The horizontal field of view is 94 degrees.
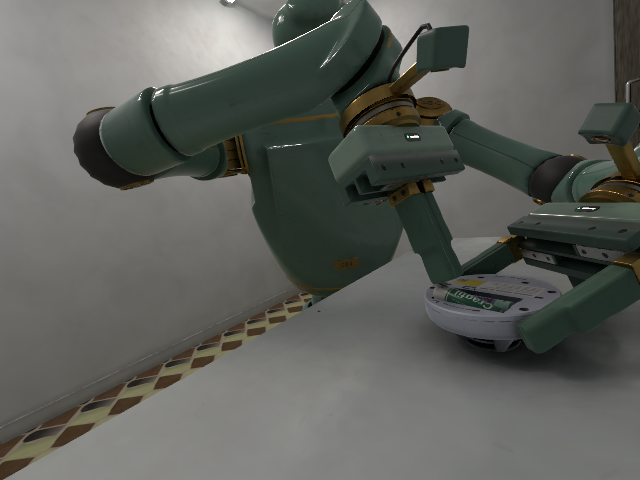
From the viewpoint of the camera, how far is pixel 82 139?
0.32 meters

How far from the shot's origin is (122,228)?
1.81 meters

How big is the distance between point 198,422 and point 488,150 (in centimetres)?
62.5

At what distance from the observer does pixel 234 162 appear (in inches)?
25.12

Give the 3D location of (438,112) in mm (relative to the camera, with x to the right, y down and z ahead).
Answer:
(258, -277, 654)

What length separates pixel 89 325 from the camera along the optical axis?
166.8cm

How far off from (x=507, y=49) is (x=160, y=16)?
2.38 metres

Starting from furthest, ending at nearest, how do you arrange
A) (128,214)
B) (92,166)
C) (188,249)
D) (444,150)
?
(188,249) → (128,214) → (92,166) → (444,150)

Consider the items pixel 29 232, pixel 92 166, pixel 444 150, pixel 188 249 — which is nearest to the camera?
pixel 444 150

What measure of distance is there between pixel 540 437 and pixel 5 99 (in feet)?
7.27

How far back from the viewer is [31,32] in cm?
152.5

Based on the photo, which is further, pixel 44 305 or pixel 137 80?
pixel 137 80

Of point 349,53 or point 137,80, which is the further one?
point 137,80

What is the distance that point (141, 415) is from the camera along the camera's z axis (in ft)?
0.74

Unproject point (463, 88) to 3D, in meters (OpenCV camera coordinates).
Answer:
(1.084, -1.144, 2.269)

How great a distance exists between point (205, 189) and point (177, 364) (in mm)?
1216

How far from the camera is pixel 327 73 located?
0.26 metres

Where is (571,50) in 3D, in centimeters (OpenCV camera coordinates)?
(157.0, -118.3, 187.5)

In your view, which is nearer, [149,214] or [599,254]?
[599,254]

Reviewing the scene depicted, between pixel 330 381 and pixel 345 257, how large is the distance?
47.4 centimetres

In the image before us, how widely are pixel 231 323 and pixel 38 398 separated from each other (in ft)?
3.70

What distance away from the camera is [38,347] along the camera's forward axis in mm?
1504

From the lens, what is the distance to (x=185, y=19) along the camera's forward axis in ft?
7.12
